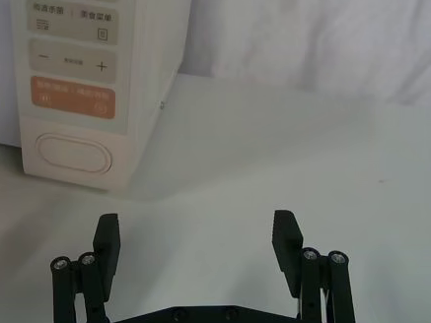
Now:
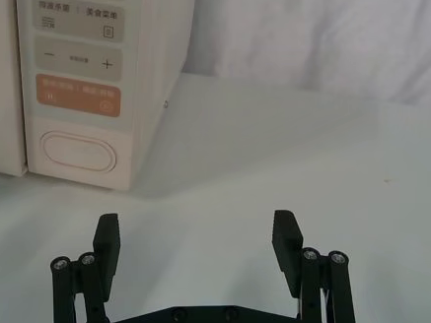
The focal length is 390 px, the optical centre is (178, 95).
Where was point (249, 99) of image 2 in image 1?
[245, 101]
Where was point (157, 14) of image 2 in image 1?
[151, 16]
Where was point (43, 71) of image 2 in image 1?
[38, 73]
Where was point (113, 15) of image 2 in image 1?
[107, 17]
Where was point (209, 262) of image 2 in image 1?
[204, 263]
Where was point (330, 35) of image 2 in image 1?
[327, 37]
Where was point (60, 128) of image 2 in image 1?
[55, 130]
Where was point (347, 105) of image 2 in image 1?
[344, 106]
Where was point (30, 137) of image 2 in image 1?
[25, 139]
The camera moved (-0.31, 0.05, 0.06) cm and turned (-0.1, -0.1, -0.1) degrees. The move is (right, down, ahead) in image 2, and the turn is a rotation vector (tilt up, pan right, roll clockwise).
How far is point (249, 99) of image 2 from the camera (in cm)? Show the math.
In image 1: (245, 101)
Lens distortion: small
With the camera's turn undone = (245, 101) rotated by (0.1, 0.1, 0.1) degrees = (246, 100)
Disparity in x = 246 - 249 = -3 px, too small to triangulate
Depth ≈ 47.7 cm
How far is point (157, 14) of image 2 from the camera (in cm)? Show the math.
In image 1: (151, 16)
Lens distortion: small
With the camera's turn undone = (151, 16) rotated by (0.1, 0.1, 0.1) degrees = (152, 15)
Disparity in x = 152 - 157 = -5 px, too small to triangulate
Depth ≈ 25.5 cm
